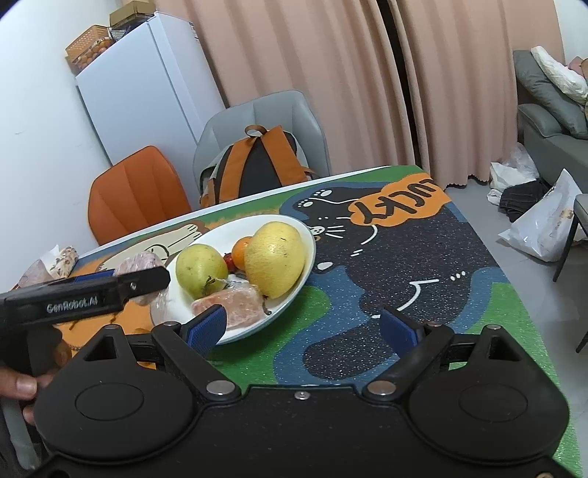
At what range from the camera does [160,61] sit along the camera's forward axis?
83.0 cm

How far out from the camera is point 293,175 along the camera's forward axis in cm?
71.9

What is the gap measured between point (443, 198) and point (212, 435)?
1.265 ft

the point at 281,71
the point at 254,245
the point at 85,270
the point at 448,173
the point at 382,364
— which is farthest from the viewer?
the point at 448,173

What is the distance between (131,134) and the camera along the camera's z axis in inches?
39.29

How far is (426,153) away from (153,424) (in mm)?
1707

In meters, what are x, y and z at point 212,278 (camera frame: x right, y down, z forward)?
(-0.095, 0.038, 0.280)

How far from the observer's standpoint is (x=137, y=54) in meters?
0.79

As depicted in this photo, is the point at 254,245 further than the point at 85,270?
No

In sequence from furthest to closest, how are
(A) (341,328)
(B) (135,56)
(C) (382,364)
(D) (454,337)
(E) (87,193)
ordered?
(E) (87,193)
(B) (135,56)
(A) (341,328)
(C) (382,364)
(D) (454,337)

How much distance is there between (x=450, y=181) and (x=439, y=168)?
0.452 ft

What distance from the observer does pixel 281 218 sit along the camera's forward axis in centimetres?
34.6

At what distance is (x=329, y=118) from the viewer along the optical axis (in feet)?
4.59

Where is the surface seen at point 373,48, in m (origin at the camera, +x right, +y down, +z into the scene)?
(0.373, -1.012, 1.134)

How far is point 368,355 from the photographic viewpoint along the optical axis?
0.684 ft

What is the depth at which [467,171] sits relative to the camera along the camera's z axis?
60.86 inches

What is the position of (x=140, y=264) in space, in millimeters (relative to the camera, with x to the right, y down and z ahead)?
(-133, 18, 197)

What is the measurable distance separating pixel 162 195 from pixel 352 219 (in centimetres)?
94.9

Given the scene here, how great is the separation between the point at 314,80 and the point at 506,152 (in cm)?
137.4

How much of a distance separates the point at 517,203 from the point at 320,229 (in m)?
1.46

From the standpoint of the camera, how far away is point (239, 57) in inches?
48.00

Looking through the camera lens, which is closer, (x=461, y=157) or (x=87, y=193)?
(x=87, y=193)

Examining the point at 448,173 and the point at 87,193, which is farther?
the point at 448,173
